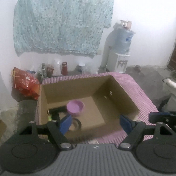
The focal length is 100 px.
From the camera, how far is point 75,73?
157.8 centimetres

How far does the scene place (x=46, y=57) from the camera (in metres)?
1.341

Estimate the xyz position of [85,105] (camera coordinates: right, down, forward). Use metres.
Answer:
(-0.010, 0.075, 0.440)

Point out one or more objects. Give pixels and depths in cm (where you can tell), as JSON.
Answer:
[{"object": "pink striped cloth", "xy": [139, 89], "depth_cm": 55.6}, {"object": "water dispenser", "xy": [122, 54]}, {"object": "dark ring", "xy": [76, 124]}, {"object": "pink bowl", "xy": [75, 107], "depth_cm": 40.3}, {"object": "red bag", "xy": [26, 84], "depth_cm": 88.5}, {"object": "open cardboard box", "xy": [122, 93], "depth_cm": 38.4}]

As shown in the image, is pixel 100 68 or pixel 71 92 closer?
pixel 71 92

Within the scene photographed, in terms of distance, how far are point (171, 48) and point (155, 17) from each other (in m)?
1.248

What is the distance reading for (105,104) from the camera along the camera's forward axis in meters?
0.446

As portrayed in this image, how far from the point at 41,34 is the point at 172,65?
3.267 m

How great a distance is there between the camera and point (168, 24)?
4.581 feet

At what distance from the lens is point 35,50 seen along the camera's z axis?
3.988 ft

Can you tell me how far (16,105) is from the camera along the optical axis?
0.949 metres

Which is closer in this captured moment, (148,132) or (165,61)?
(148,132)

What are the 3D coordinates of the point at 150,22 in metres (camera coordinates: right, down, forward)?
(1.151, -1.277, 1.328)

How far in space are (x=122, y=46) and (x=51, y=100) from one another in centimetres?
133.9

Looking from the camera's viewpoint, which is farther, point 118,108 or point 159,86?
point 159,86

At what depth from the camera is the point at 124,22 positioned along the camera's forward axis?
1226 mm

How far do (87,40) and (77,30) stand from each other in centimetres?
21.9

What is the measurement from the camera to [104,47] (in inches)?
60.22
